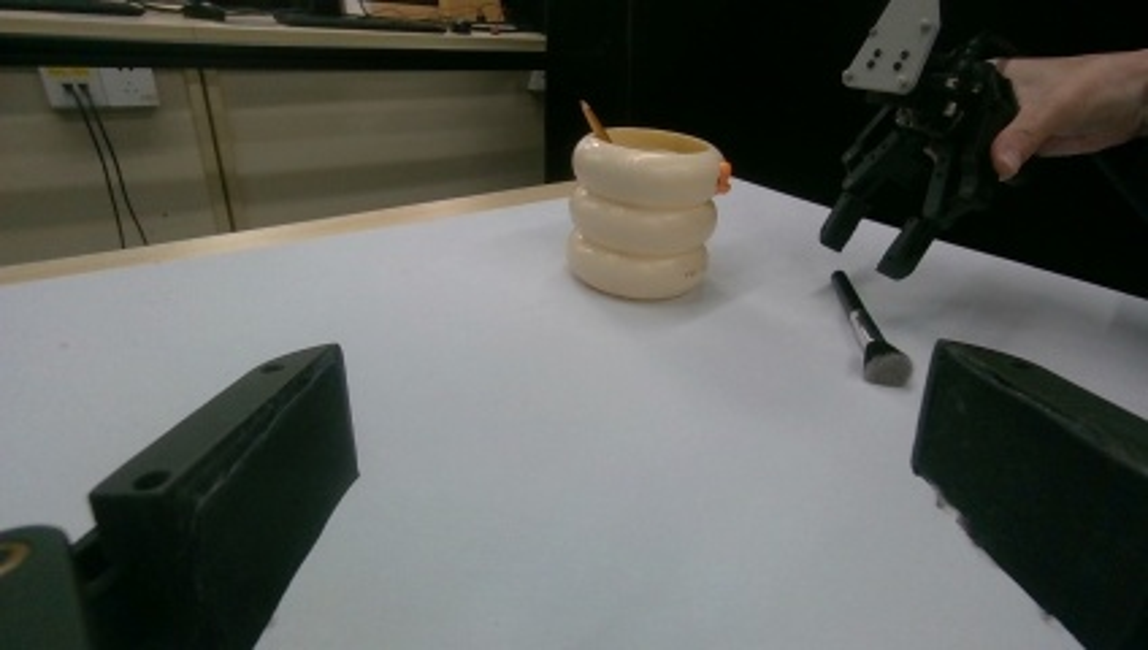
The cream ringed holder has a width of 97 mm.
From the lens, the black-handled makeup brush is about 390 mm away.
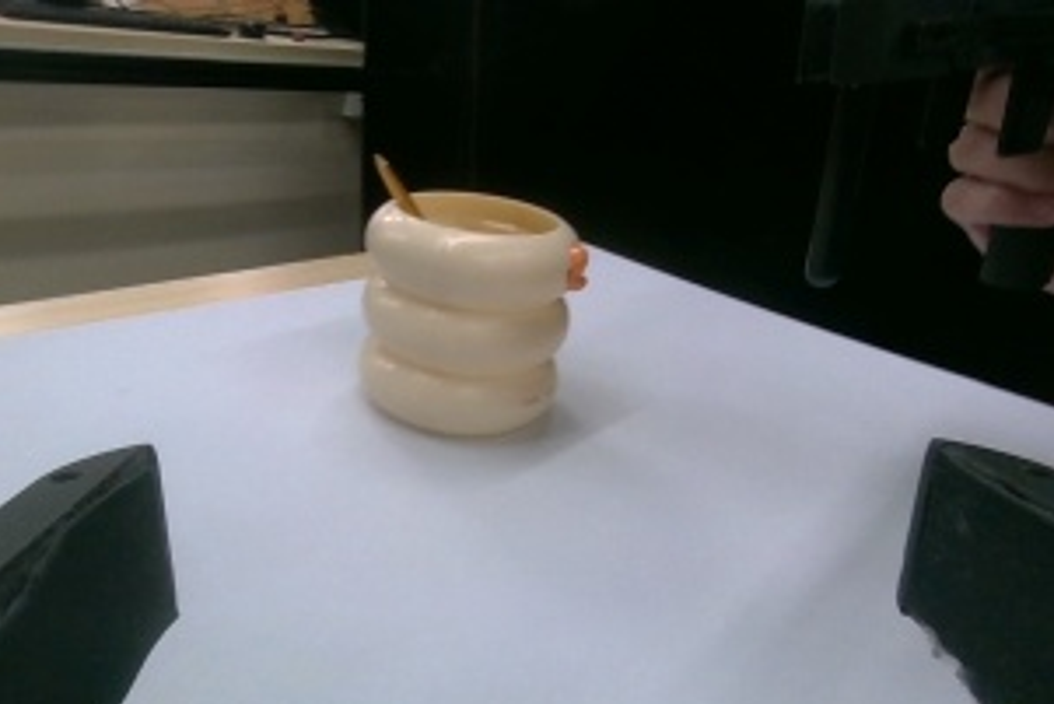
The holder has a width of 93 mm.
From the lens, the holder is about 336 mm away.
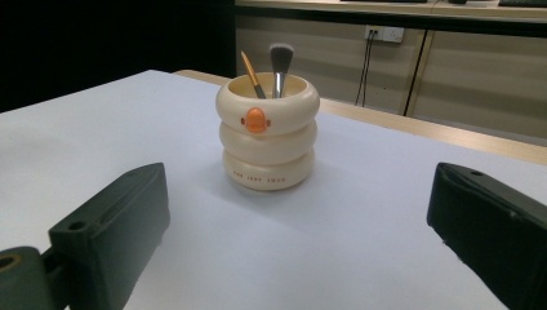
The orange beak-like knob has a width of 20 mm.
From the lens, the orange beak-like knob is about 238 mm away.
